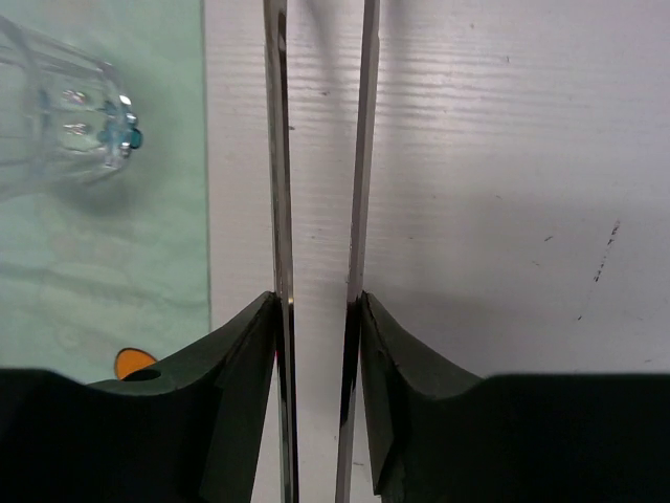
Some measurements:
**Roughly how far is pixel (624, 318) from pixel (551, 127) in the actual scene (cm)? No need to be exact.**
8 centimeters

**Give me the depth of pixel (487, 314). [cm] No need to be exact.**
18 centimeters

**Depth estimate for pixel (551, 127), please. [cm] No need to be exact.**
16 centimeters

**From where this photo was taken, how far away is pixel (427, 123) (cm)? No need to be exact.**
17 centimeters

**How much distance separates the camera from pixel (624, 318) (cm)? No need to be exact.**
17 centimeters

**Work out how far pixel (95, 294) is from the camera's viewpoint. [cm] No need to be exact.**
23 centimeters

